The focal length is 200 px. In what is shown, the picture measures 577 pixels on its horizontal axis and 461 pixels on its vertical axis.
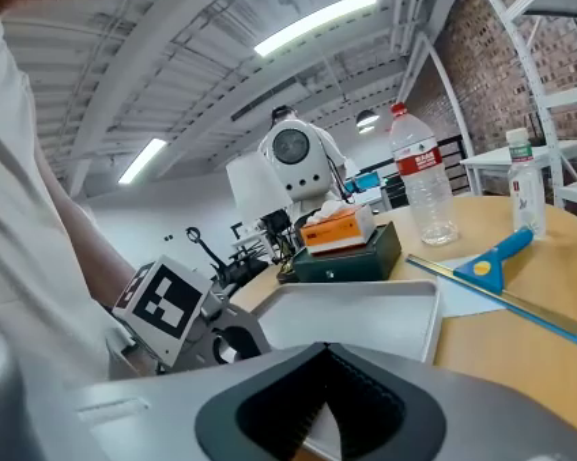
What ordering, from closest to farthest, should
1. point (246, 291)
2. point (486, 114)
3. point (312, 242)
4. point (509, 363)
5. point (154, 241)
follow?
point (509, 363), point (312, 242), point (246, 291), point (486, 114), point (154, 241)

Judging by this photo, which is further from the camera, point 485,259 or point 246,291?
point 246,291

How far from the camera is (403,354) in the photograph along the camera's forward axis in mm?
180

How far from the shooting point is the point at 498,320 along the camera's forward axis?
0.148 meters

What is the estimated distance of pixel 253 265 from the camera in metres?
2.245

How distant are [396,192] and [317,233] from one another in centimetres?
306.9

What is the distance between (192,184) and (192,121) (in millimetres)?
1475

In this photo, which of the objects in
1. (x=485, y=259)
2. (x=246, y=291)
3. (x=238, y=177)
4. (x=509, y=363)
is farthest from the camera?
(x=246, y=291)

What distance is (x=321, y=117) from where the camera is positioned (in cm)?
461.2

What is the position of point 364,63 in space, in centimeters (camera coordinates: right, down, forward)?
(114.9, -293.1, 286.8)

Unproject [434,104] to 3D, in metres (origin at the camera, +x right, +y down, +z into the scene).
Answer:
(2.229, -2.122, 2.505)

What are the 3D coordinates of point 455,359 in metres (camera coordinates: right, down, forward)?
(0.171, 0.138, 0.146)

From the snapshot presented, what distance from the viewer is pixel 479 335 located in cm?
15.0

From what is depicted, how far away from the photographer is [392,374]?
62 mm

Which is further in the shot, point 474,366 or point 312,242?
point 312,242

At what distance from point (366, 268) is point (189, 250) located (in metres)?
4.149

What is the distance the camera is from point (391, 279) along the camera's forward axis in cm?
35.3

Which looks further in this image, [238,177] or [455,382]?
[238,177]

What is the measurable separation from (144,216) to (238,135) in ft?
7.964

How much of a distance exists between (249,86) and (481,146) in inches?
126.37

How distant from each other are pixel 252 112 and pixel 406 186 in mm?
3789

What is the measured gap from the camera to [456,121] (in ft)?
6.826

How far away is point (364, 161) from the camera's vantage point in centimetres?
447.3
